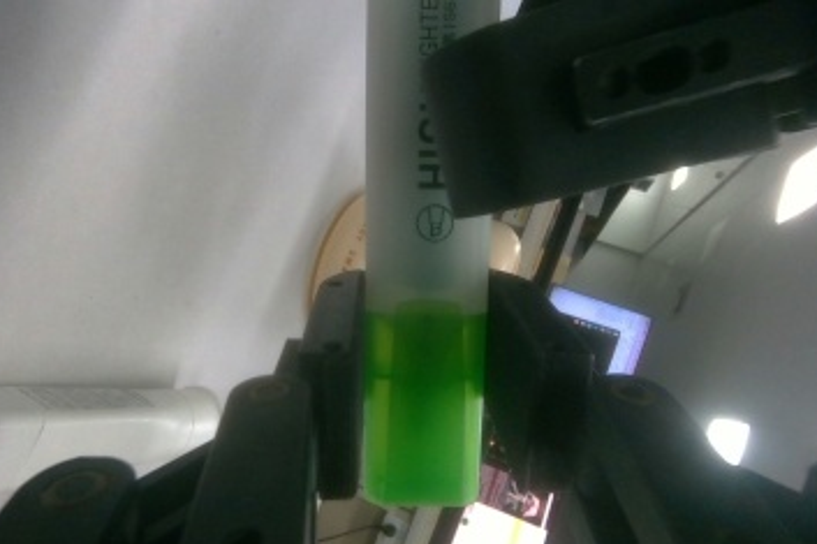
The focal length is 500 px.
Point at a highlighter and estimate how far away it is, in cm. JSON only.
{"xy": [424, 246], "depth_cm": 8.1}
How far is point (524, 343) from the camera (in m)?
0.074
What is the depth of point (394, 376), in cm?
8.3
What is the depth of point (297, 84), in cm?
20.1
